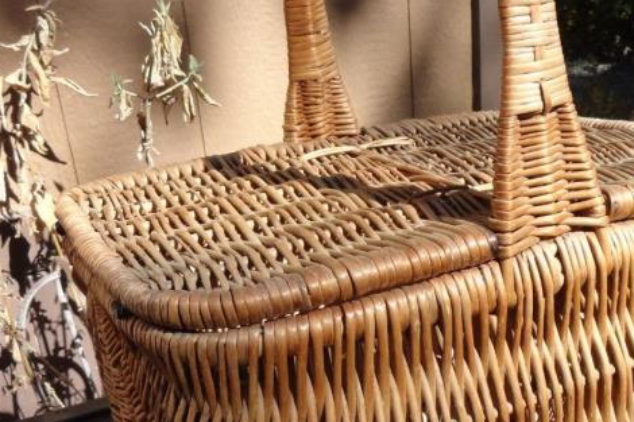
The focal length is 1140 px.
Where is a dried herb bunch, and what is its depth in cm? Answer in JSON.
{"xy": [23, 206], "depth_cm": 104.2}
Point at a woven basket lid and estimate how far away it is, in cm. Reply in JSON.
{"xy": [344, 216], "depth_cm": 65.6}
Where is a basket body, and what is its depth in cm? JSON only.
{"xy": [457, 415], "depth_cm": 60.4}
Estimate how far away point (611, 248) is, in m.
0.63
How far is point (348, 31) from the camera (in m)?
1.26
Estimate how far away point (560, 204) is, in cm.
61.5
